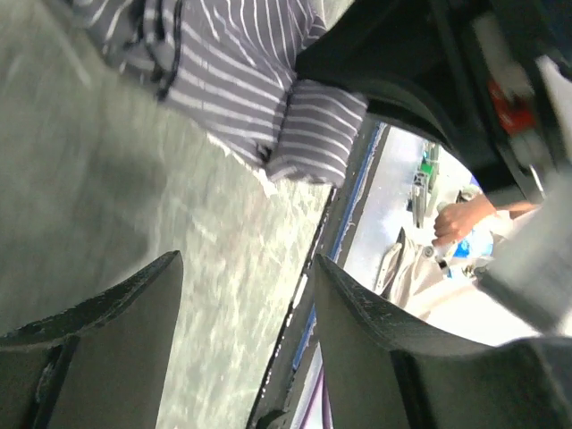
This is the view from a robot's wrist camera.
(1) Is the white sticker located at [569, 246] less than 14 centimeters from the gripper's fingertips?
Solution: Yep
